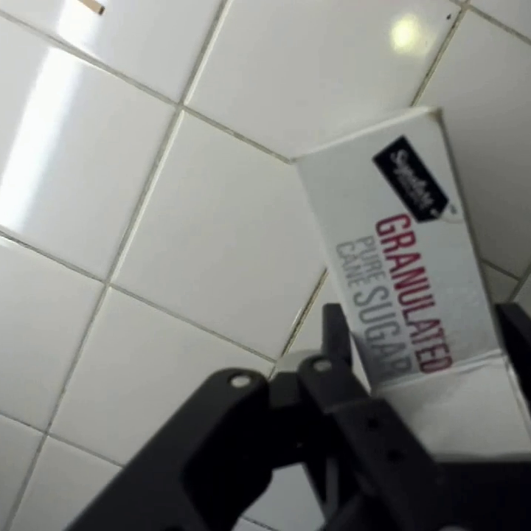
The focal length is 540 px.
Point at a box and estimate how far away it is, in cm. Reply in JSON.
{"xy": [380, 181], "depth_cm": 13.9}
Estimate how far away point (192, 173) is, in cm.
30.0
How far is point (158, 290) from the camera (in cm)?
31.6
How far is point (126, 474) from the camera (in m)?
0.091
